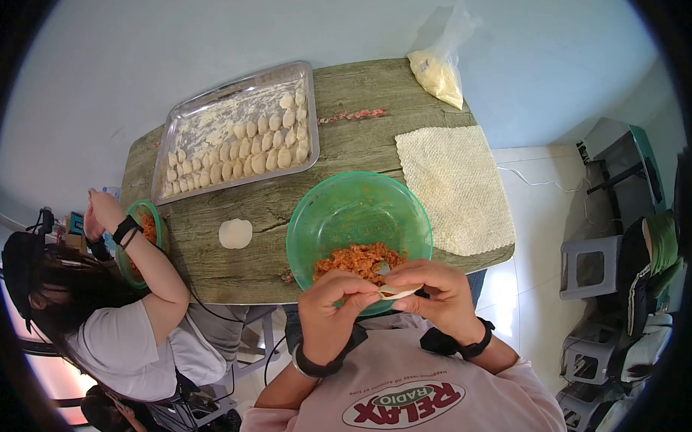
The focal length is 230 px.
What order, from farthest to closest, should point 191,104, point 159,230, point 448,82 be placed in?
1. point 191,104
2. point 448,82
3. point 159,230

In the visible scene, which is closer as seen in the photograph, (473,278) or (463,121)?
(463,121)

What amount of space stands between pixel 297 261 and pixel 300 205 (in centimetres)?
9.5

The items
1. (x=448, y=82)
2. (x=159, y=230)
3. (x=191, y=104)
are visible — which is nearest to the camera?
(x=159, y=230)

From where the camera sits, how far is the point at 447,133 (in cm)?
46.5

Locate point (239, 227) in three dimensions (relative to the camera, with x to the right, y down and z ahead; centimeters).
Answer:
(-23.3, 2.7, 46.5)

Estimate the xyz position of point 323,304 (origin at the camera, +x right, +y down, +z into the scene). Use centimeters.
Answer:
(-2.4, 9.3, 22.7)

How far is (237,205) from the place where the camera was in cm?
48.3

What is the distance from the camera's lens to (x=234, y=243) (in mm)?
461

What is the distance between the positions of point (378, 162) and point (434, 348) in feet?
1.198

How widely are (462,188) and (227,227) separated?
0.519 m

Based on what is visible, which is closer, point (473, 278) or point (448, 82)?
point (448, 82)

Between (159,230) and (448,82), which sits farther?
(448,82)

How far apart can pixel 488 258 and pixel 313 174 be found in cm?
41.2

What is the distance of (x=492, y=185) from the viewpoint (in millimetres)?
429

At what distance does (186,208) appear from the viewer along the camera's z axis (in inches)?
19.58

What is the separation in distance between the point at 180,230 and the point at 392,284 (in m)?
0.540

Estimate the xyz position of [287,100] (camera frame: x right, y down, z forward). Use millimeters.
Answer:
(-146, -287, 506)

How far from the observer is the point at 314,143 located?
438mm

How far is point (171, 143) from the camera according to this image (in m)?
0.528

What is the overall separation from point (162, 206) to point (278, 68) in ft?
1.671

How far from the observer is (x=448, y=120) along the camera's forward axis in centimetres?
47.6

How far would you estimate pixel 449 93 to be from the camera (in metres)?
0.470
